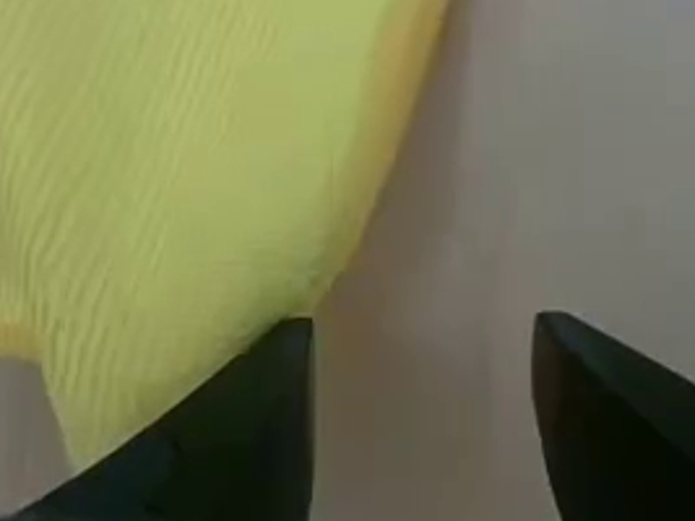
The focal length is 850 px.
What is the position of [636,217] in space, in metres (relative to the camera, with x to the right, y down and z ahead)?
(0.044, -0.007, 0.129)

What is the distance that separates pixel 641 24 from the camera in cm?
13.2

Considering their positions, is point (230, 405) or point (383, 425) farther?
point (383, 425)

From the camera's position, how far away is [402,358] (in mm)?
132

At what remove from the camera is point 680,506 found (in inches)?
2.72

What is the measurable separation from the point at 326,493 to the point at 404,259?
1.50 inches

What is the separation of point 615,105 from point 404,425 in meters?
0.060

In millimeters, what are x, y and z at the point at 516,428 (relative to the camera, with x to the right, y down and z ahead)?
(25, 25, 129)

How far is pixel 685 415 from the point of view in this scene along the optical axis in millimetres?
75

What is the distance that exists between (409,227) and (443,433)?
0.105 feet

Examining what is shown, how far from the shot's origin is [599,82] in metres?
0.132

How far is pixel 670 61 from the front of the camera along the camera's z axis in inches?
5.15

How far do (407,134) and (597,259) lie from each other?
0.117ft

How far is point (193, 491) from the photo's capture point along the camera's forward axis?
63mm

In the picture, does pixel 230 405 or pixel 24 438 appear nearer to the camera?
pixel 230 405

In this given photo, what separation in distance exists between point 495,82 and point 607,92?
0.018 meters

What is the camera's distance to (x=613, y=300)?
0.422 ft

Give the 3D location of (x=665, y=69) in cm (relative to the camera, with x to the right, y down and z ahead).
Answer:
(5.0, -3.0, 13.1)

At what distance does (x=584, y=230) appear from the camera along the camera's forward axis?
13.0cm

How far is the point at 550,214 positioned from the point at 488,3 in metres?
0.036

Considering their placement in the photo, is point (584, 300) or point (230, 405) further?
point (584, 300)
